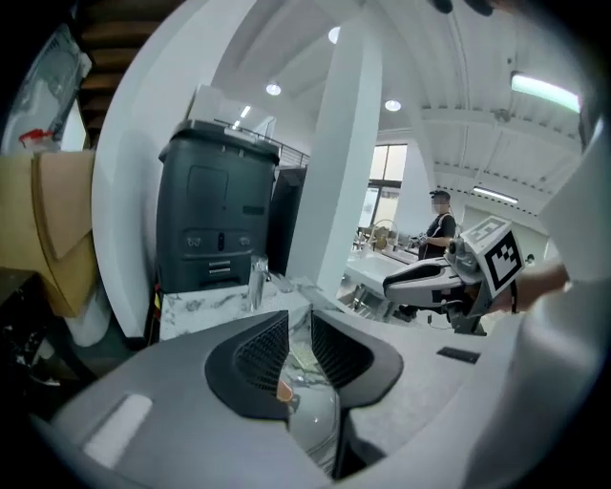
the dark bin at pixel (216, 220) distance from lens (cm): 57.3
line length the point at (418, 217) to the dark bin at pixel (216, 220) (cm): 522.9
the point at (291, 153) depth (cm): 528.1
camera-to-point at (290, 220) distance (cm): 104.3
measured distance the point at (373, 261) to the point at (290, 220) (cm): 76.2
the point at (253, 148) range from camera (cm): 57.2
depth to the point at (418, 217) (cm): 387.0
proximity winner the point at (373, 261) vs the point at (389, 139): point at (373, 261)
